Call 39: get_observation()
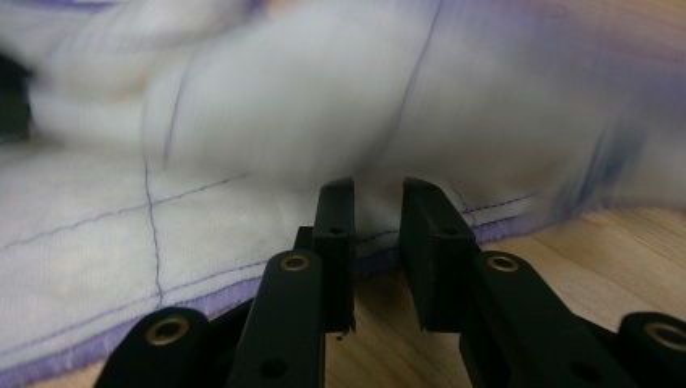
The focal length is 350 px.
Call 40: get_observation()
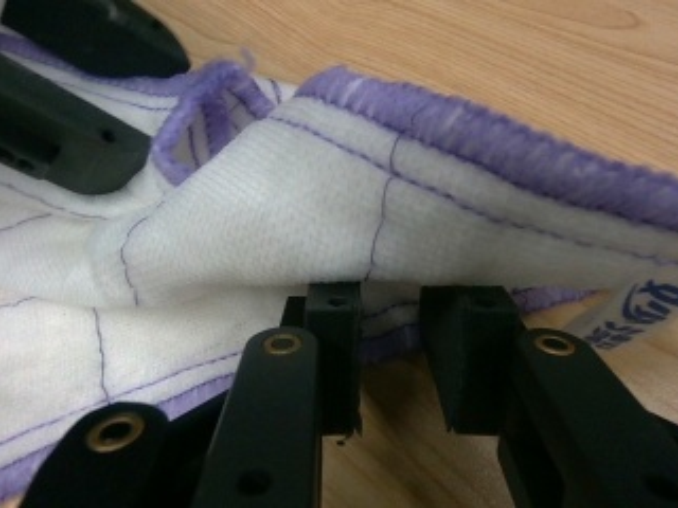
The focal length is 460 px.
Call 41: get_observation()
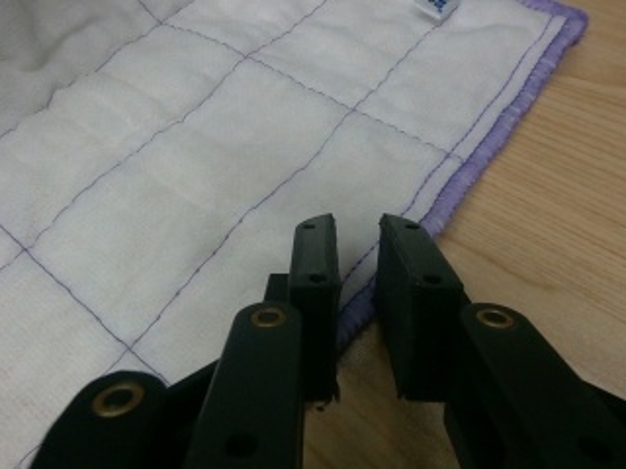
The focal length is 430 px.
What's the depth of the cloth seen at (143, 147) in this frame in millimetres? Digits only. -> 140
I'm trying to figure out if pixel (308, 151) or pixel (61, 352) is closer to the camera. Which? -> pixel (61, 352)
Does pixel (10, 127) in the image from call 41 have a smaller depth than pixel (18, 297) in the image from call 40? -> no
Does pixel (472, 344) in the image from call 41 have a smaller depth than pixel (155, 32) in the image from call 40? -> yes
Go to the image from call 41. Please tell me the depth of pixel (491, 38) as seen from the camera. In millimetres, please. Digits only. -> 154
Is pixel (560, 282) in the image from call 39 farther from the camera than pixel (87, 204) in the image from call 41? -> no
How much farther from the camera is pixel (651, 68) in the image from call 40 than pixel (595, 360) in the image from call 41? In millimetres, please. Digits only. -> 47
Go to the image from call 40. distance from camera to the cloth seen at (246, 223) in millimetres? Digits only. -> 79
